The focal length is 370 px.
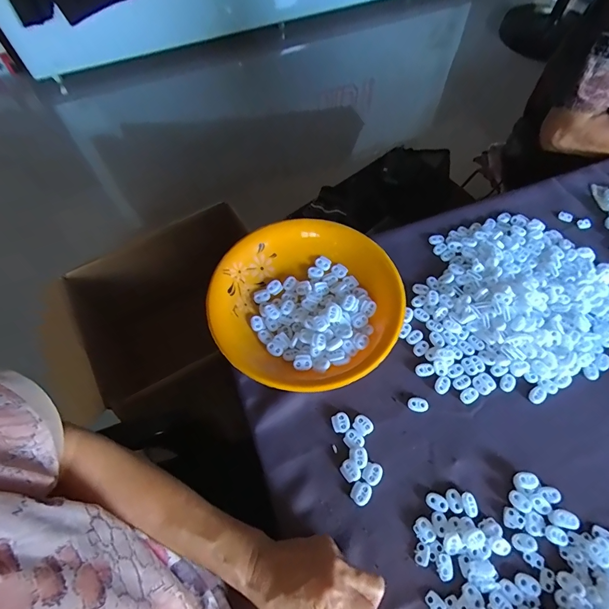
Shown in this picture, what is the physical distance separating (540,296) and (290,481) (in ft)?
1.291

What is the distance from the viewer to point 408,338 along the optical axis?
1.567 feet

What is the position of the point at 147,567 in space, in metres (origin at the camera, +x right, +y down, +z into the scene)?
(-0.118, 0.196, 0.275)

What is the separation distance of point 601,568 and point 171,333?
105.4 cm

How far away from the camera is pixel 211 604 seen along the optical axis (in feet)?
1.057

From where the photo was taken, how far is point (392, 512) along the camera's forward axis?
1.266ft

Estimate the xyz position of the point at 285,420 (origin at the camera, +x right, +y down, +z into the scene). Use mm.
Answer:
(-23, 135, 426)

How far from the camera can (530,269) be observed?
518 mm

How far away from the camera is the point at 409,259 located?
54.5cm

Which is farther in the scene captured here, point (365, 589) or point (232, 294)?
point (232, 294)

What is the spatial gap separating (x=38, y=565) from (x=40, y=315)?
0.950 meters

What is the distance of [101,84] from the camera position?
2091mm

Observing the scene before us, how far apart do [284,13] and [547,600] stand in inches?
116.13

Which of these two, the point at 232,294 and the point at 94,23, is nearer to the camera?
the point at 232,294

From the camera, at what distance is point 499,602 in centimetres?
34.4

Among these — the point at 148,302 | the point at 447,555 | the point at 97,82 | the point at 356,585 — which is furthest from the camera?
the point at 97,82

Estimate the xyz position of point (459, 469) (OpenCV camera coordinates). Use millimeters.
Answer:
(169, 180, 403)

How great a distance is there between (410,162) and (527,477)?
673 mm

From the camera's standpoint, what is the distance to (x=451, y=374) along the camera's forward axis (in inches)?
17.82

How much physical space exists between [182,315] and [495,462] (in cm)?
91.7

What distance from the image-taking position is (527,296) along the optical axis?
0.482 m

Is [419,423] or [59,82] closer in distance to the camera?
[419,423]

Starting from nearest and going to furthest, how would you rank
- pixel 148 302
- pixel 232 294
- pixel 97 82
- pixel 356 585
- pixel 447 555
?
pixel 356 585
pixel 447 555
pixel 232 294
pixel 148 302
pixel 97 82
